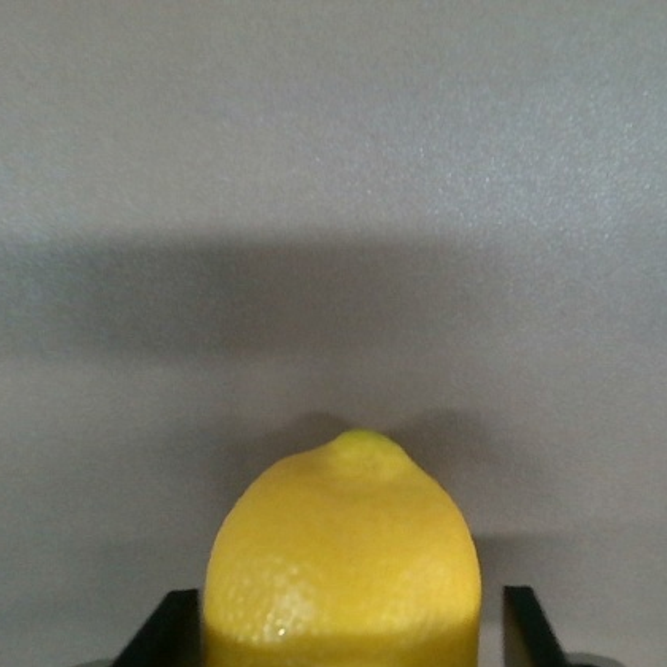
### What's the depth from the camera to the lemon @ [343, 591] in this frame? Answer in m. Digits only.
0.12

